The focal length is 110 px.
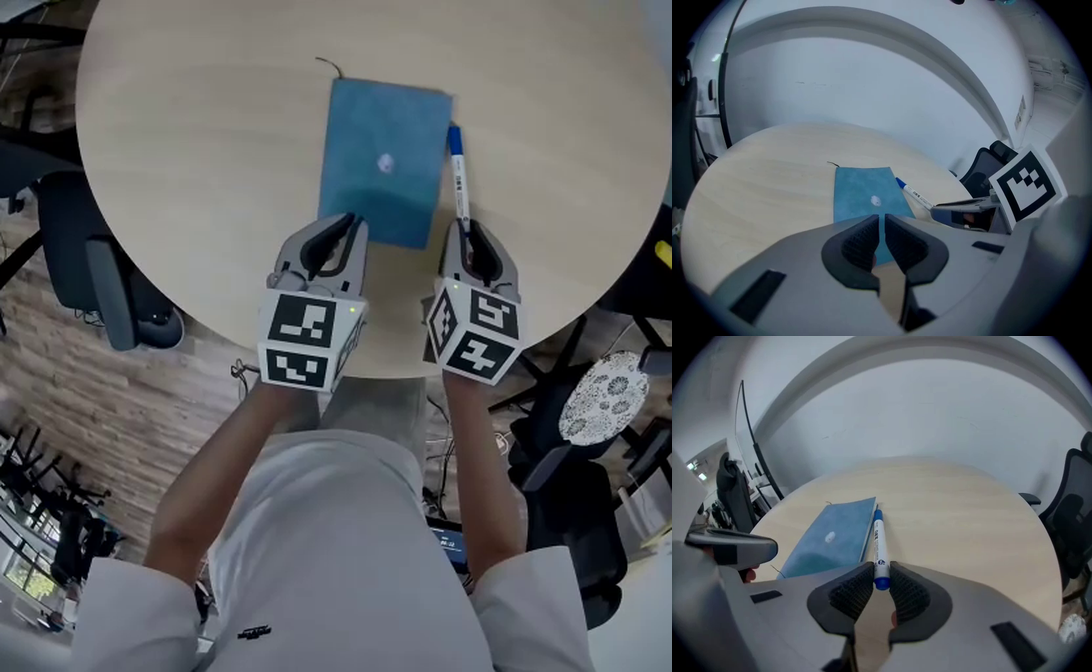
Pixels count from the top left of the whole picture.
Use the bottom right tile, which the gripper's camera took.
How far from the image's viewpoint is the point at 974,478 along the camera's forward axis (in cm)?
28.7

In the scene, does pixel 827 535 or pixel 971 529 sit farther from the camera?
pixel 827 535

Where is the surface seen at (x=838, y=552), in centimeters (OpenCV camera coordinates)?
(-6.9, 7.6, 15.4)

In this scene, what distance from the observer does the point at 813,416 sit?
0.648 m

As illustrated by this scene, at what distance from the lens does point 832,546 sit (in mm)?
163

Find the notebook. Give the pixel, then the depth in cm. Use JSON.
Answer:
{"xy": [833, 536], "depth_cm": 18.4}

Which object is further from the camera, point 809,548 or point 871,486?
point 871,486

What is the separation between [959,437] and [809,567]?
2.745 feet

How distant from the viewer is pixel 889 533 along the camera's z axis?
18.0 centimetres

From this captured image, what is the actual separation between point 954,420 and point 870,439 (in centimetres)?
53.8

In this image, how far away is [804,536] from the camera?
0.201m

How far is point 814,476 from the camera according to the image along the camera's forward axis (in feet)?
3.377

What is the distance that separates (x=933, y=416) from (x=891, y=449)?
1.088ft

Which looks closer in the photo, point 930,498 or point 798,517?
point 930,498

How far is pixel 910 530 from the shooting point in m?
0.176

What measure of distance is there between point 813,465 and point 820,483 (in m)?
0.618

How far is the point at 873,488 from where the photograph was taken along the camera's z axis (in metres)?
0.331

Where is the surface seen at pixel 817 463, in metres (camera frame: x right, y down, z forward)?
(-0.619, -0.396, 0.917)
